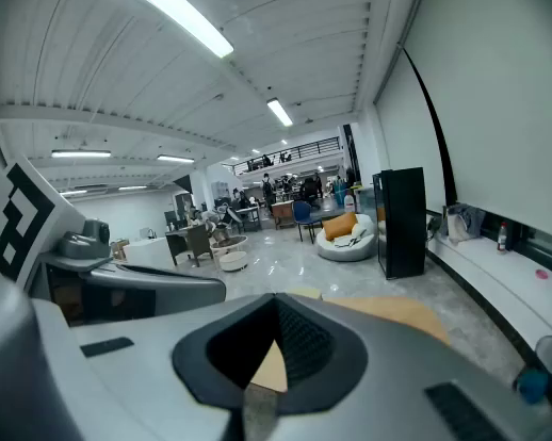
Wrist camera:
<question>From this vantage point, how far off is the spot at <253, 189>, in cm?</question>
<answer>618.9 centimetres</answer>
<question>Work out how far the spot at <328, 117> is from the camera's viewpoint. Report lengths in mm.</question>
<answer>3708 millimetres</answer>
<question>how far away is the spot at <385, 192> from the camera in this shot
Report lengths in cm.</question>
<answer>122.1 centimetres</answer>
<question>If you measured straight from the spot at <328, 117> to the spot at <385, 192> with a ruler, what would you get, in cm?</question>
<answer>355.2 centimetres</answer>
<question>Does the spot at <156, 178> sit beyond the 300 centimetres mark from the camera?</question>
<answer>yes</answer>
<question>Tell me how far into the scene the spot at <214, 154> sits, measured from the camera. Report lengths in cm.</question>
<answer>494.6 centimetres</answer>
